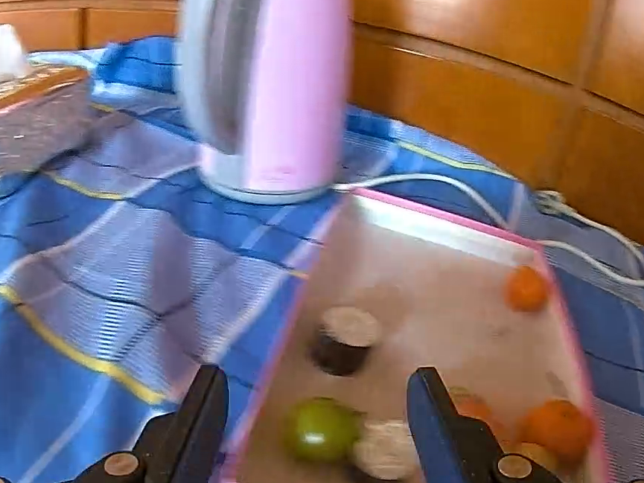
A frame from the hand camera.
how far the pink tray at pixel <429, 269> from the green fruit at pixel <321, 427>
Options: 0.355 meters | 0.607 meters | 0.208 meters
0.208 meters
Which sits further from the lens, the green fruit at pixel <321, 427> or the pink kettle at pixel <263, 48>?
Options: the green fruit | the pink kettle
the pink kettle
need width of the green fruit at pixel <321, 427>
Options: 0.015 meters | 0.033 meters
0.033 meters
How far does the pink tray at pixel <429, 269> lie from the point of view of this shot?
Options: 0.680 meters | 0.368 meters
0.368 meters
